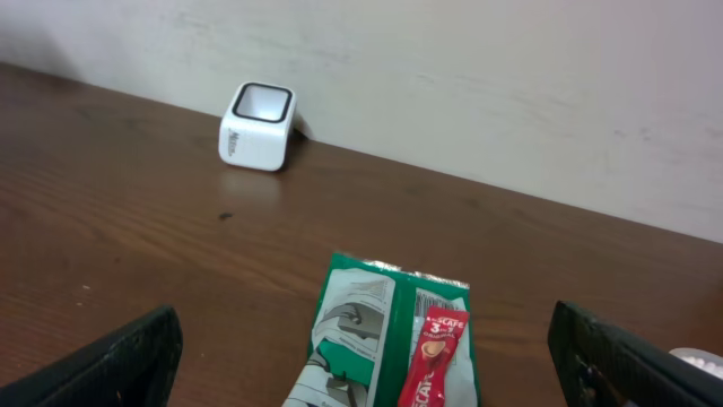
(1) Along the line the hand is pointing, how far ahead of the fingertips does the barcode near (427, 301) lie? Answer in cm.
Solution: 18.8cm
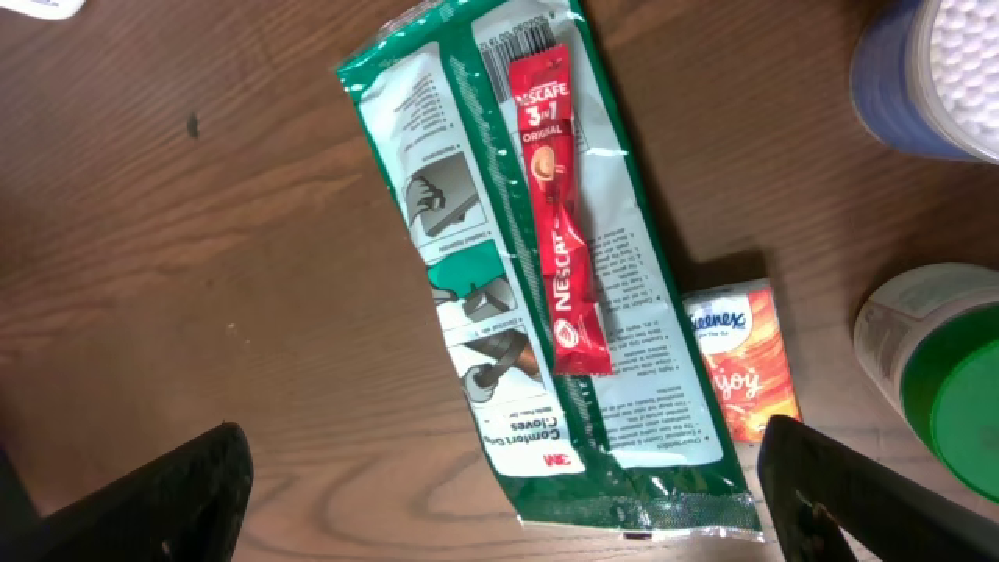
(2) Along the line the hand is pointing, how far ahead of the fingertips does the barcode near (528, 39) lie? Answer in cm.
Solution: 19.5cm
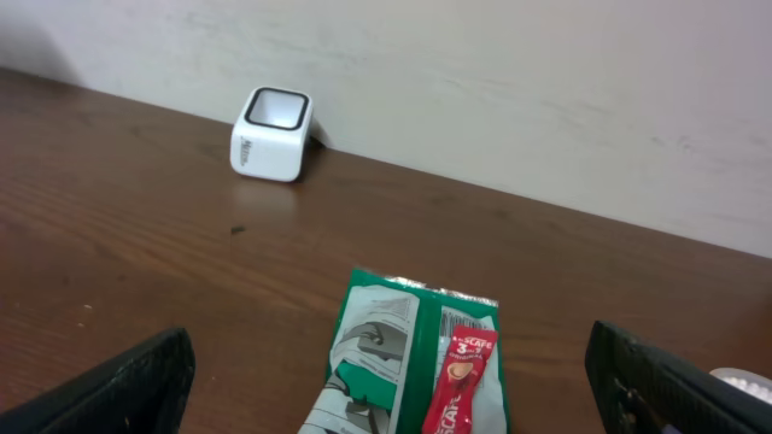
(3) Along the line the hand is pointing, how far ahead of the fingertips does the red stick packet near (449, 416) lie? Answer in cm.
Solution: 8.9cm
